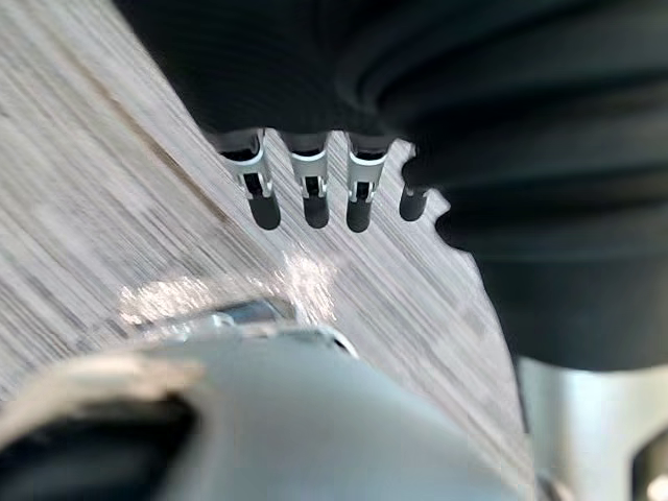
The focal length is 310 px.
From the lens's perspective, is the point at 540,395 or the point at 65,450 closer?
the point at 540,395

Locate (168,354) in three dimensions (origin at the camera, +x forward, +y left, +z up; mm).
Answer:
(163, 89, -48)

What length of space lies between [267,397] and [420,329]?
1.281 ft

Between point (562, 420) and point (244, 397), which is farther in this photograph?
point (244, 397)

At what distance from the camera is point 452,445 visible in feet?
0.535

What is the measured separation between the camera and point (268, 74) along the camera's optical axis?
0.069 meters

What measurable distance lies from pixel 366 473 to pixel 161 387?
0.083m

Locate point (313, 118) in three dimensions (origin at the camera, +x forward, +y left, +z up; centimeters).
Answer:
(8.2, 0.8, 3.7)

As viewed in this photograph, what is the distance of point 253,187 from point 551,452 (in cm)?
13.6

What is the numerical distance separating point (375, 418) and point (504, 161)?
4.27 inches

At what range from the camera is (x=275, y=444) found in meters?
0.098

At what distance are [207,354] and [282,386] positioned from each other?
2.00 inches

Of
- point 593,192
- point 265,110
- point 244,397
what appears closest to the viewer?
point 593,192

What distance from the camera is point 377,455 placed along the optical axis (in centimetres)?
9.9

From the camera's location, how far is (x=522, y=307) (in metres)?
0.062

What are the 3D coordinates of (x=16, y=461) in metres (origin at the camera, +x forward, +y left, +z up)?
(0.092, 0.097, -0.060)

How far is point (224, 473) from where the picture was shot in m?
0.089

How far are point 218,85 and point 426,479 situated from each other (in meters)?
0.119

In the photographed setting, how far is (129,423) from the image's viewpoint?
0.105m

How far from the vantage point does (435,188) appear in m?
0.066

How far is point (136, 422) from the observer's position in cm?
10.5

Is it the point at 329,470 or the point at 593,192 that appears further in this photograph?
the point at 329,470

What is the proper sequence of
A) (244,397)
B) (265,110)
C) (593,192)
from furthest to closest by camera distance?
(244,397) → (265,110) → (593,192)
